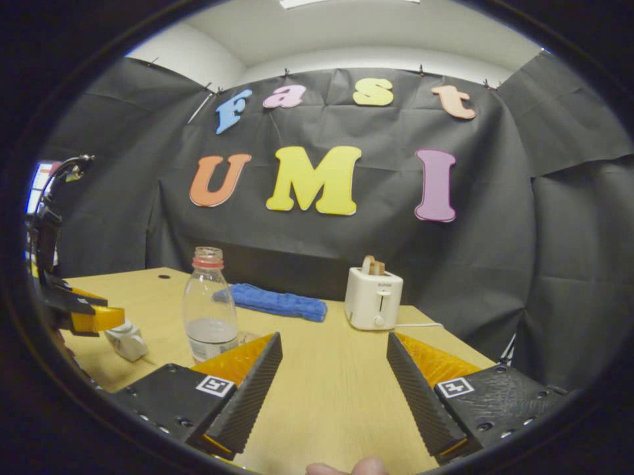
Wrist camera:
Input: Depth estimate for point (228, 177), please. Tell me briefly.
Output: From the lens, point (228, 177) is about 0.882 metres away.
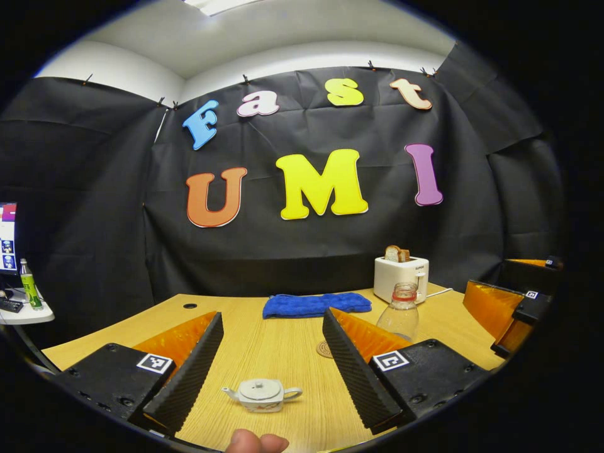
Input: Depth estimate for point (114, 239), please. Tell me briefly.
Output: From the lens, point (114, 239) is about 0.593 metres away.
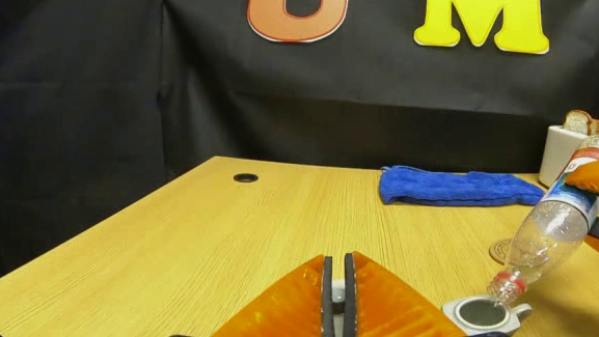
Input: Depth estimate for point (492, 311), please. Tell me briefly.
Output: From the lens, point (492, 311) is about 0.206 metres away.
